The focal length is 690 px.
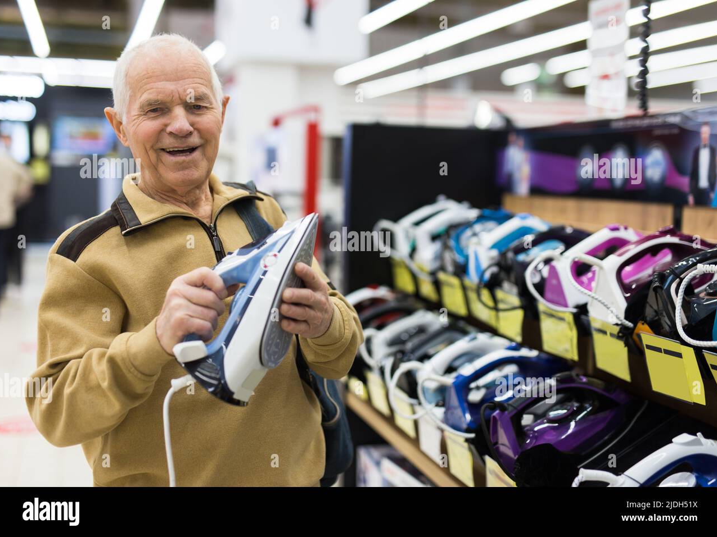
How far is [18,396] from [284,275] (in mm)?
4370

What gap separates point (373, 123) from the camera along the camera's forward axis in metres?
2.94

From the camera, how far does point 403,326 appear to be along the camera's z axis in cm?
268

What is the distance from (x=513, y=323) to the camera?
212cm

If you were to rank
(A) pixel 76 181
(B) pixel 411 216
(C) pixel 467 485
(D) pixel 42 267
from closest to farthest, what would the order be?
(C) pixel 467 485 → (B) pixel 411 216 → (D) pixel 42 267 → (A) pixel 76 181

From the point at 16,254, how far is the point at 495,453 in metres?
8.92

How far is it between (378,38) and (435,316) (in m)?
12.4

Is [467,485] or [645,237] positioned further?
[467,485]

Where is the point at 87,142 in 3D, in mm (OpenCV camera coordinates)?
(-5531, -2576, 14105)

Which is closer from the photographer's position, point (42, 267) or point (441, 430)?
point (441, 430)

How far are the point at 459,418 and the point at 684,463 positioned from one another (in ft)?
2.20

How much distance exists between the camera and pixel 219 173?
36.3 feet

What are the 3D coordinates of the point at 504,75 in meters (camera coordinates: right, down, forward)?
(3.51, -4.65, 16.62)

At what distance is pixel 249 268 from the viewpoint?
116 cm

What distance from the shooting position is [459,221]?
105 inches

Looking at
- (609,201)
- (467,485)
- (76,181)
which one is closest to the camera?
(467,485)

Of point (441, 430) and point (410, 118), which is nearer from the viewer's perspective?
point (441, 430)

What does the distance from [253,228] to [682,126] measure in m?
1.35

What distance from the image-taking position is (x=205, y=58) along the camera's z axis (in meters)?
1.32

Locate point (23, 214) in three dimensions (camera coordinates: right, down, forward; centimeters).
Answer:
(-398, -64, 822)

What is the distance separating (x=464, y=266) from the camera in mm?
2396

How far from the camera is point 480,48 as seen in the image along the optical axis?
47.1ft
